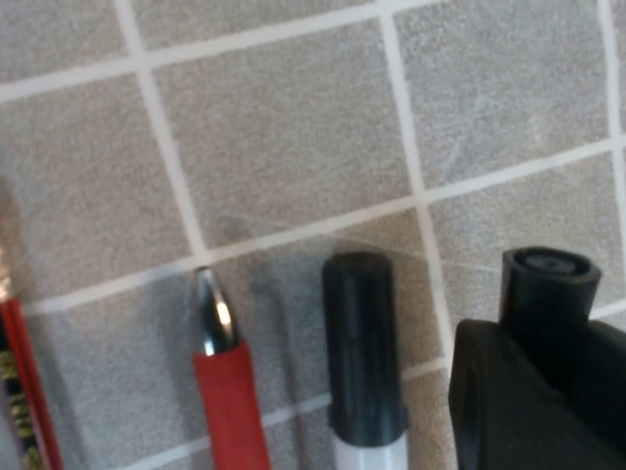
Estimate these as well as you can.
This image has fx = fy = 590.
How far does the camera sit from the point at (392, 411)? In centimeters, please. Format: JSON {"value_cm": 12.5}
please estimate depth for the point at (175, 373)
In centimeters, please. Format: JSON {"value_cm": 12.2}
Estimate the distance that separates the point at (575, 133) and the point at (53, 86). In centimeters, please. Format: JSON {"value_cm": 10.6}
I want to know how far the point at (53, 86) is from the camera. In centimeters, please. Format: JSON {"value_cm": 10.6}
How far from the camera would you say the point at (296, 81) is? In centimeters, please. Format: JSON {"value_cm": 11.5}
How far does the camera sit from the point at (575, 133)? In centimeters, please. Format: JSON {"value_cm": 13.0}
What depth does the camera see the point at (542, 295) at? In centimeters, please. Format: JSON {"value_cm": 10.1}
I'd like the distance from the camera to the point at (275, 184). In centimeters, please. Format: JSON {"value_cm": 11.8}
